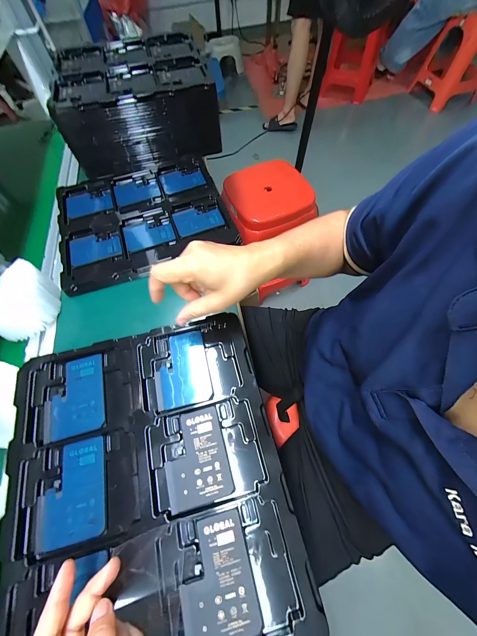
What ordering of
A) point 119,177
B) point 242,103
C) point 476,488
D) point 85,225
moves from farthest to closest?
point 242,103 → point 119,177 → point 85,225 → point 476,488

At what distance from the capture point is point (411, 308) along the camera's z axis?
0.699 feet

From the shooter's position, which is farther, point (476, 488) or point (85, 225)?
point (85, 225)

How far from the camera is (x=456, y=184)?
17.6cm

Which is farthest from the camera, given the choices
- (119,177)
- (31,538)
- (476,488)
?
(119,177)

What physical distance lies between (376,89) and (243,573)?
8.853 feet

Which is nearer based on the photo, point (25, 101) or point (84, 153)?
point (84, 153)

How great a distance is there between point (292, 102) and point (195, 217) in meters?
1.740

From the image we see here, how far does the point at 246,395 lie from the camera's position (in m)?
0.292

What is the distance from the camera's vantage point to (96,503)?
254 mm

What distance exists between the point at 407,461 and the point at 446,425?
0.061 metres

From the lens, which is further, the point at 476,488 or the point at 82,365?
the point at 82,365

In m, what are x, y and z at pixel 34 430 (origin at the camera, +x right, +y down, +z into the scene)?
(-0.229, 0.126, 0.280)

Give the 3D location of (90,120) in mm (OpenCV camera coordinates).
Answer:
(-287, -382, 483)

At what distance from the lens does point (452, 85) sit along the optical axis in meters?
1.593

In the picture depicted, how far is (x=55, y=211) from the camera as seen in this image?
500 mm

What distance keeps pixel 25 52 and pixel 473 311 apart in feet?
2.959

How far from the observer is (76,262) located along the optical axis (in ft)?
1.471

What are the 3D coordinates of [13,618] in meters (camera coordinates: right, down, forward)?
(-0.193, 0.258, 0.214)

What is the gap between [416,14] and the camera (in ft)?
4.587

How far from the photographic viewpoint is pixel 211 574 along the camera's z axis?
0.230 m

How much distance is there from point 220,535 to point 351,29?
111.9 cm

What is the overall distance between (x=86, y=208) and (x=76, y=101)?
0.604ft
